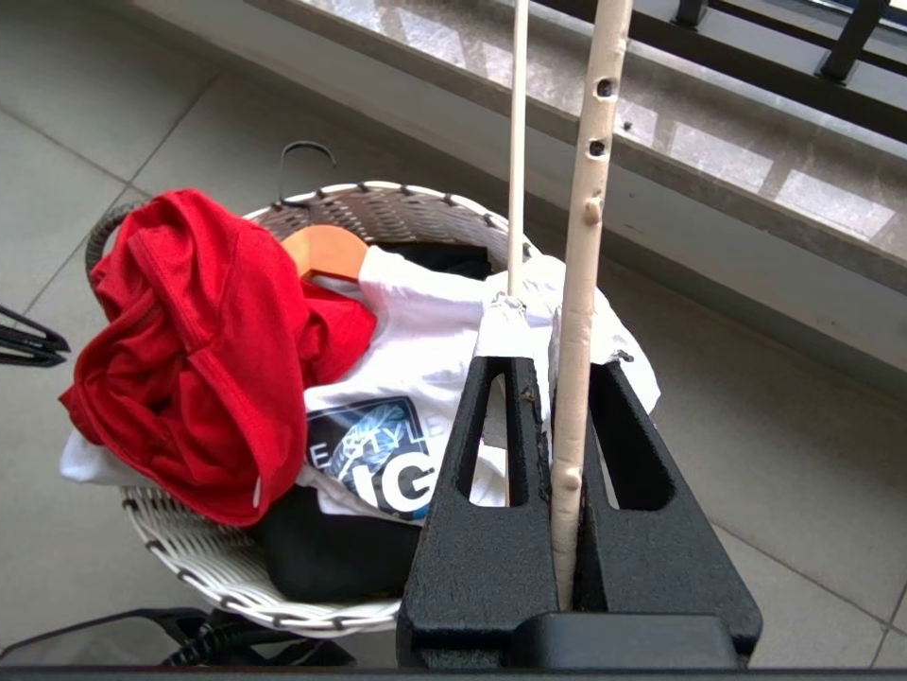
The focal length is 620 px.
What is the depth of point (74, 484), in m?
0.838
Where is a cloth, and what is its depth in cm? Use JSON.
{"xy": [226, 334], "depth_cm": 40.0}
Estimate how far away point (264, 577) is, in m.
0.489
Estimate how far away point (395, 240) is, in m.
0.561
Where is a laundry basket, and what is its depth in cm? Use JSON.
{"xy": [390, 211], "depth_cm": 52.9}
